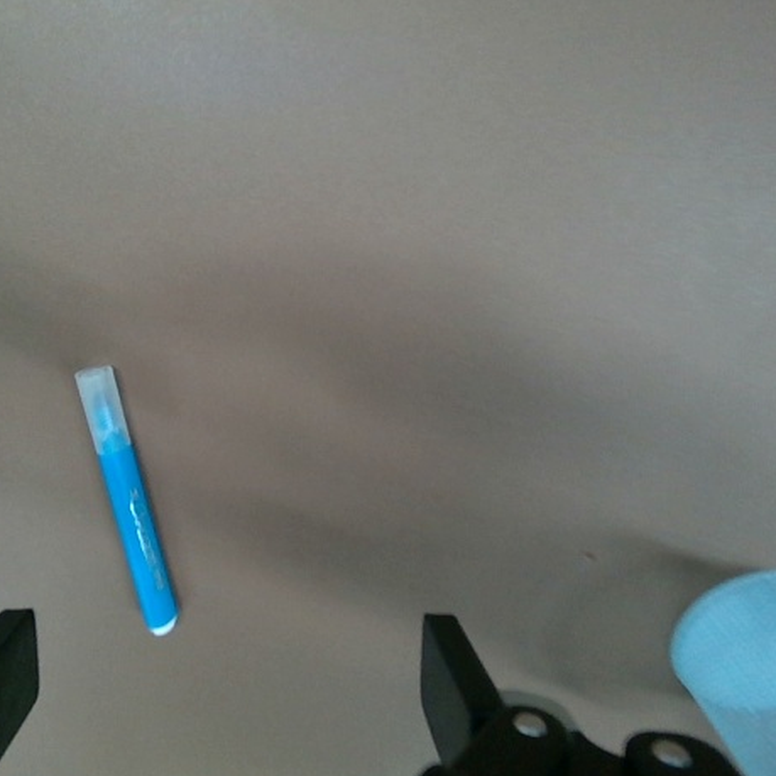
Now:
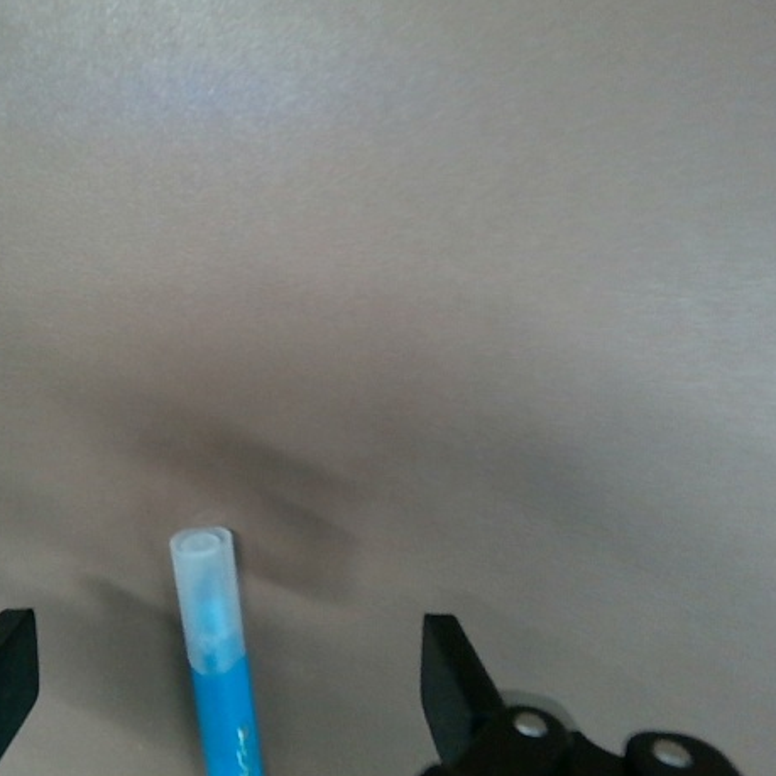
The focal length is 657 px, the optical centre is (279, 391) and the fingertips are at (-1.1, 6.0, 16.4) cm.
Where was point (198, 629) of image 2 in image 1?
[96, 426]
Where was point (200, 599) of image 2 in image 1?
[95, 407]
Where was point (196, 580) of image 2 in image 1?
[91, 395]
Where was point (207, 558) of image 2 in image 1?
[95, 381]
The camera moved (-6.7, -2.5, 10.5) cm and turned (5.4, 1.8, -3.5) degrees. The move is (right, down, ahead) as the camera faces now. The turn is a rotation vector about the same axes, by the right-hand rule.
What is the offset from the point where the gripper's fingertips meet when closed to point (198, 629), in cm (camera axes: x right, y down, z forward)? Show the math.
In image 1: (96, 426)
Lens distortion: small
With the camera's turn undone = (96, 426) rotated by (-5.4, -1.8, 3.5) degrees = (68, 477)
Shift in y = 477 - 629 = -152 px
Pixels from centre = 477 - 391 = 86 px
Depth = (focal length * move down - pixels from centre * move ahead) / shift = (657 * (-2.5) - 86 * 10.5) / (-152) = (-1642.5 - 903) / (-152) = -2545.5 / (-152) = 16.7 cm
Right of the camera = (x - centre x) * depth / focal length = (198 - 279) * 16.7 / 657 = -2.1 cm
Down from the camera = (y - centre y) * depth / focal length = (629 - 391) * 16.7 / 657 = 6.0 cm
From the fingertips = (right, down, depth) - fingertips = (-2.1, 6.0, 16.7) - (-1.1, 6.0, 16.4) = (-1.0, 0.0, 0.3) cm
Between the fingers? yes
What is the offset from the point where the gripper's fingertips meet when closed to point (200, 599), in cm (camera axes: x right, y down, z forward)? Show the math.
In image 1: (95, 407)
Lens distortion: small
With the camera's turn undone = (95, 407) rotated by (-5.4, -1.8, 3.5) degrees = (69, 458)
Shift in y = 458 - 599 = -141 px
Pixels from centre = 458 - 391 = 67 px
Depth = (focal length * move down - pixels from centre * move ahead) / shift = (657 * (-2.5) - 67 * 10.5) / (-141) = (-1642.5 - 703.5) / (-141) = -2346 / (-141) = 16.6 cm
Right of the camera = (x - centre x) * depth / focal length = (200 - 279) * 16.6 / 657 = -2.0 cm
Down from the camera = (y - centre y) * depth / focal length = (599 - 391) * 16.6 / 657 = 5.3 cm
From the fingertips = (right, down, depth) - fingertips = (-2.0, 5.3, 16.6) - (-1.1, 6.0, 16.4) = (-0.9, -0.7, 0.2) cm
Between the fingers? yes
